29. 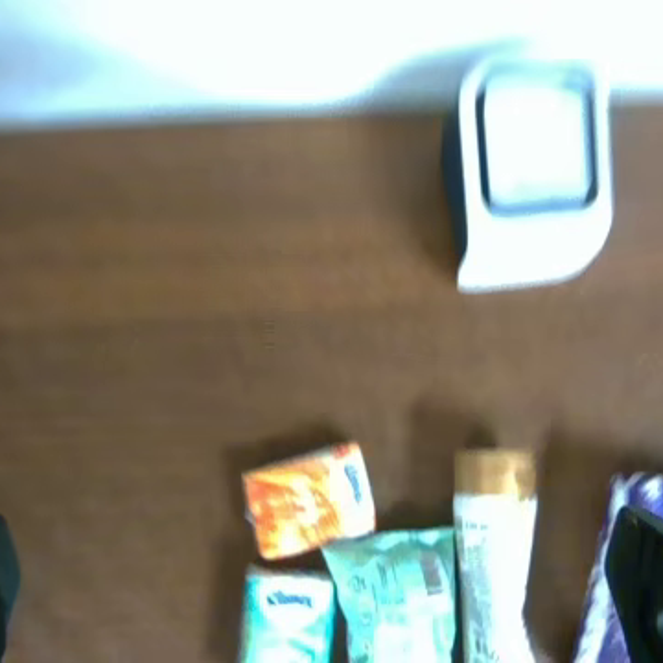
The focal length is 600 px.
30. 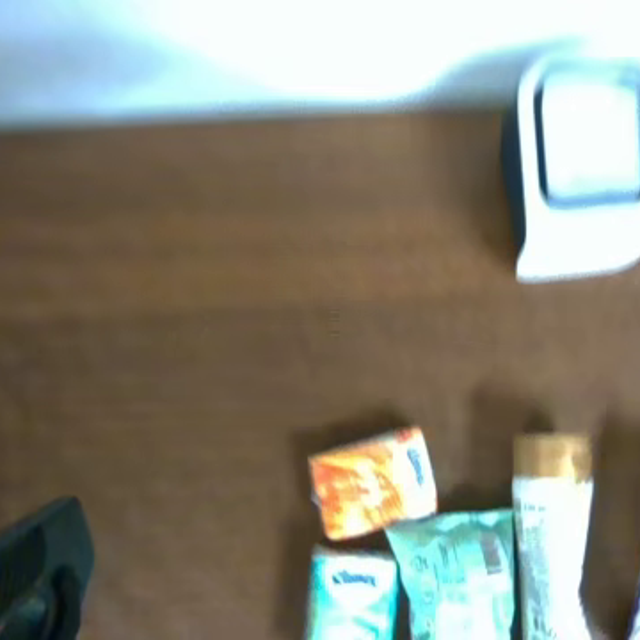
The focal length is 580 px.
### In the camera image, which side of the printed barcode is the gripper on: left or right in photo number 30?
left

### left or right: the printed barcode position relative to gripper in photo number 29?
right

